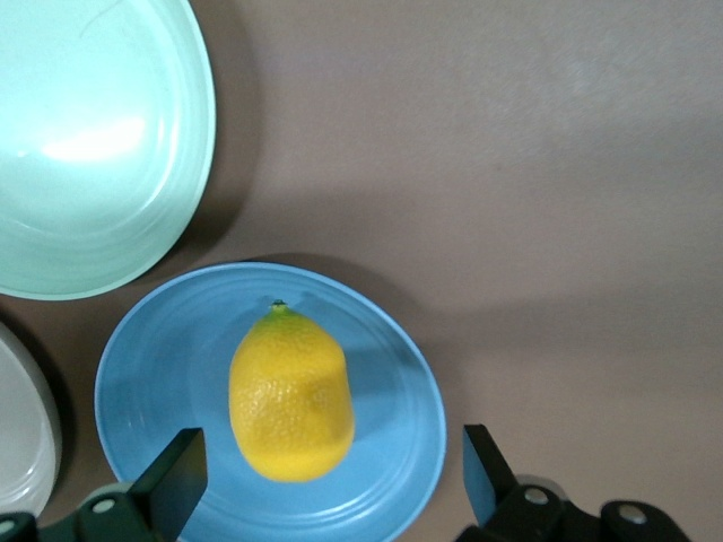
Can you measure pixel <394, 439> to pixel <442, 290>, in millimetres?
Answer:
91
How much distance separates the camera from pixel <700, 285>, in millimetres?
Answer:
224
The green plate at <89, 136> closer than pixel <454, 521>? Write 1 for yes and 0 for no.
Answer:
1
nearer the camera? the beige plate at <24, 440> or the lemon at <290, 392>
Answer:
lemon
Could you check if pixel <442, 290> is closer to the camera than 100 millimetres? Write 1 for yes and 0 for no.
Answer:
0
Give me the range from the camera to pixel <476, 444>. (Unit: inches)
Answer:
5.2
